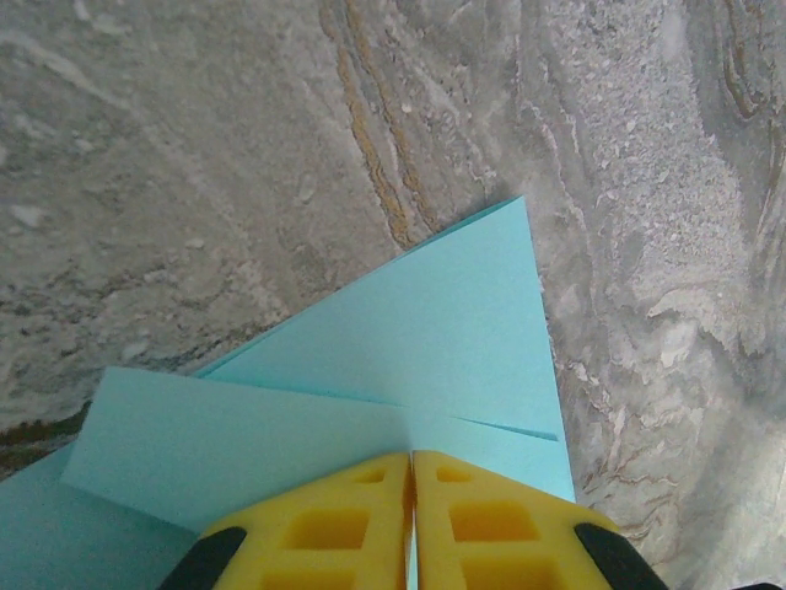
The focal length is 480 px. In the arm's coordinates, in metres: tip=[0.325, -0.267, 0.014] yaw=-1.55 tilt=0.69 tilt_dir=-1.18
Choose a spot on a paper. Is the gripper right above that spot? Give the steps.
Paper: at (181, 449)
Where the gripper would land: (403, 475)
Offset right in the picture ≈ -0.040 m
Offset up in the picture ≈ 0.021 m
Picture right, in the arm's axes = (cos(yaw), sin(yaw)) = (cos(-1.55), sin(-1.55)) = (0.021, -1.000)
Picture up, in the arm's axes = (-sin(yaw), cos(yaw)) = (1.000, 0.021)
Move = offset right × picture right + offset up × picture up = -0.040 × (0.021, -1.000) + 0.021 × (1.000, 0.021) = (0.020, 0.040) m
Goal = tip + move = (0.325, -0.267) + (0.020, 0.040) = (0.345, -0.227) m
Distance to move = √(0.020² + 0.040²) = 0.045 m
Lined up (within 0.02 m)? 0.045 ≥ 0.02, so no
